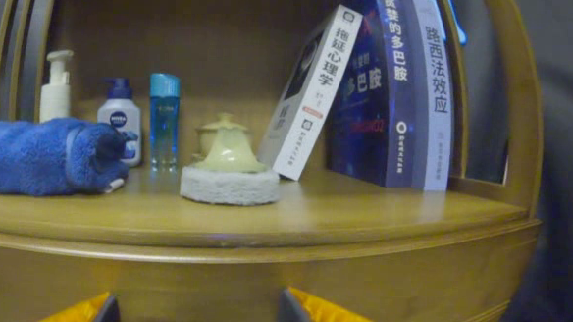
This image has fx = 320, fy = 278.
The extra depth of the spot at (108,114) over the rolled blue towel at (20,155) is 21.4cm.
Seen from the camera, the spot at (425,61) lies at a depth of 31.7cm.
The rolled blue towel at (20,155) and the spot at (390,168) are 34.5cm apart.
Measured from the camera, the closer of the spot at (59,131) and the spot at (0,96) is the spot at (59,131).
In camera coordinates, the spot at (86,115) has a depth of 42.8cm.
